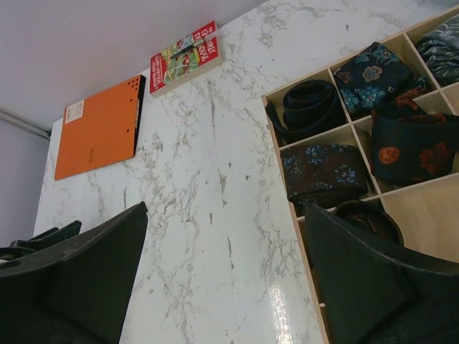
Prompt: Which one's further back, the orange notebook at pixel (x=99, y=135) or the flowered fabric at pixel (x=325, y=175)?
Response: The orange notebook

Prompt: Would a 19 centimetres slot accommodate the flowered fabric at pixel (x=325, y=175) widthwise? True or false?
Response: True

